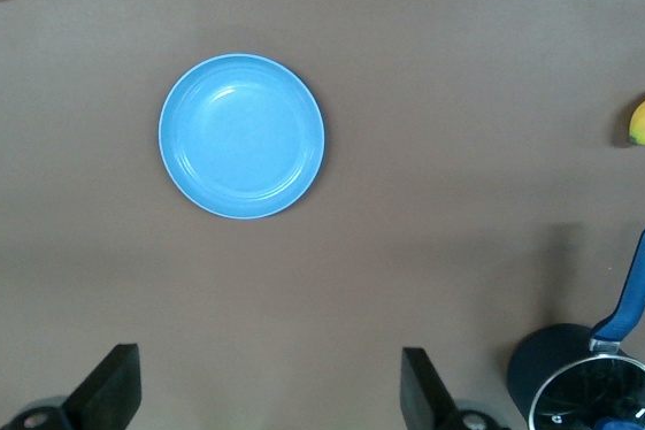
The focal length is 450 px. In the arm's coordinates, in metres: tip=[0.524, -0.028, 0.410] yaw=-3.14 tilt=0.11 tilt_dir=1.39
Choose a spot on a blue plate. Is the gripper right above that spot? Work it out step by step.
Blue plate: at (240, 128)
Where the gripper would land: (298, 171)
Error right in the image ~ -0.071 m
Error up in the image ~ 0.054 m
Image right, in the arm's axes = (cos(yaw), sin(yaw)) = (cos(-3.14), sin(-3.14)) = (-1.000, -0.002)
Image up, in the arm's axes = (-sin(yaw), cos(yaw)) = (0.002, -1.000)
Move = error right * image right + error up * image up = -0.071 * (-1.000, -0.002) + 0.054 * (0.002, -1.000) = (0.071, -0.054) m
New position = tip + move = (0.524, -0.028) + (0.071, -0.054) = (0.595, -0.082) m
Length of the move = sqrt(0.071**2 + (-0.054)**2) = 0.089 m
Lined up (within 0.02 m)? 0.089 >= 0.02, so no
